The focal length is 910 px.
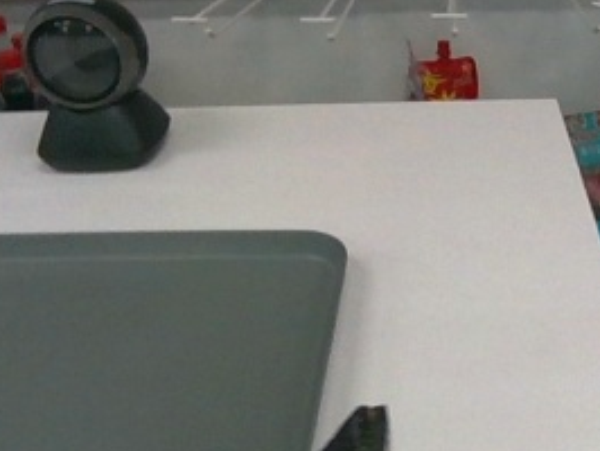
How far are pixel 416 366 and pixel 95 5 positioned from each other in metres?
0.39

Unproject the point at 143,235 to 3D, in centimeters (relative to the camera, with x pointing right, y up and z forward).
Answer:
(-10.2, -0.7, 63.1)

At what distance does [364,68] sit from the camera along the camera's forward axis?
1.29m

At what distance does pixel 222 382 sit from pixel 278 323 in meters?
0.06

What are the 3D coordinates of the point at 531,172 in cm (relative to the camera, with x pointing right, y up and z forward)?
(18.1, 4.2, 69.7)

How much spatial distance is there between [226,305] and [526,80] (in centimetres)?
83.3

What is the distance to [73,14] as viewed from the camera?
2.364 feet

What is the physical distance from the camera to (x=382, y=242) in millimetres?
627

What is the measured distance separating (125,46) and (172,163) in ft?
0.33

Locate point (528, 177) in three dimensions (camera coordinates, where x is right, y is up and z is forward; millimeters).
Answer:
(178, 38, 693)

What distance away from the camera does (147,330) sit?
559 millimetres

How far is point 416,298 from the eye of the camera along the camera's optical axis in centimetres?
56.5

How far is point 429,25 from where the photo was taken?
124.9 cm

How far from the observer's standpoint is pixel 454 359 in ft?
1.67

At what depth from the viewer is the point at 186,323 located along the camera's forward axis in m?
0.56

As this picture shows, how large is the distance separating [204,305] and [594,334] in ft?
0.78

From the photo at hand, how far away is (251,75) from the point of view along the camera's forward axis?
1321 mm
